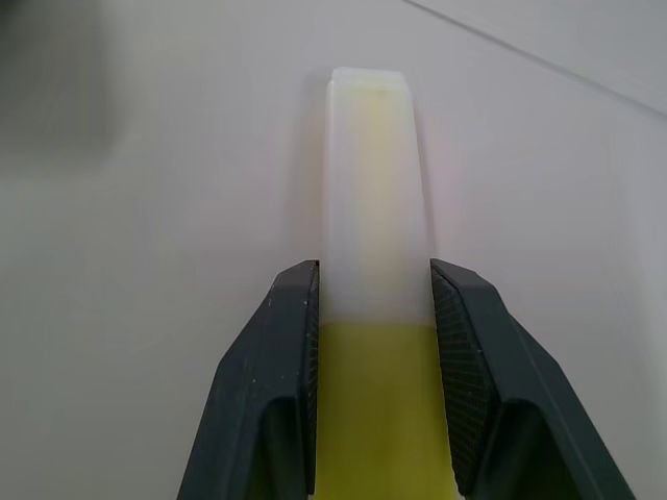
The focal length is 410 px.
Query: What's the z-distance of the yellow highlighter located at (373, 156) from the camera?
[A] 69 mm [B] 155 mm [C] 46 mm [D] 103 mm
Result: D
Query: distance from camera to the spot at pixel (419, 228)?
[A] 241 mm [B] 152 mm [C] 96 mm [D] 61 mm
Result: C
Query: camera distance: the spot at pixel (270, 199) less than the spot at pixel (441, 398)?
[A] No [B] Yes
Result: A
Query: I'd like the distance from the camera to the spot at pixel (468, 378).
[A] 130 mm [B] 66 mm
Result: B
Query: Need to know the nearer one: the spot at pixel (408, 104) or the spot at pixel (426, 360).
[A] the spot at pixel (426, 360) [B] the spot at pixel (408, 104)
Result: A
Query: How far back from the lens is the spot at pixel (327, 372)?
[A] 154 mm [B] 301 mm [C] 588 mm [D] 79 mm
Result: D
